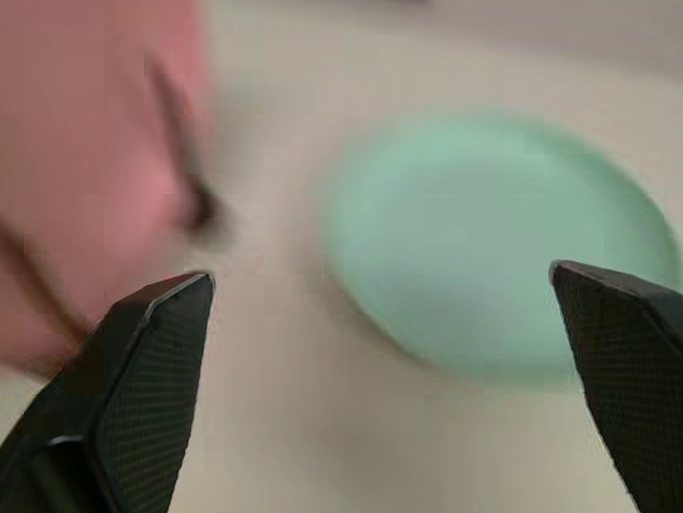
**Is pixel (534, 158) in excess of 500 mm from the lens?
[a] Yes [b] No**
b

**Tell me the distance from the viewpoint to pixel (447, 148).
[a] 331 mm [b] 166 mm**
a

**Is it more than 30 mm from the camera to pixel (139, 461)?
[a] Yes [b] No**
a

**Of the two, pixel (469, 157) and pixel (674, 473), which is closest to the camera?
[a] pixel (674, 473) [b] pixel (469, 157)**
a

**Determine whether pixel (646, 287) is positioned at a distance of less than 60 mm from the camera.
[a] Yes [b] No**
b

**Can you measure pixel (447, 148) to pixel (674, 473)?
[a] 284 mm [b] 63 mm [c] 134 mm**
a

